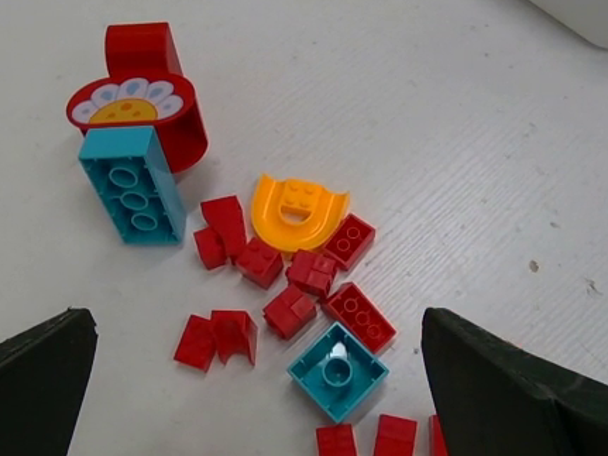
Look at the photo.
Q: Moving forward 8.1cm along where it's aimed, does the hand stay short of the long teal brick at (x=131, y=184)?
A: yep
Q: what's the side-to-side gap from the fingers to the long teal brick at (x=131, y=184)
A: 6.0cm left, roughly.
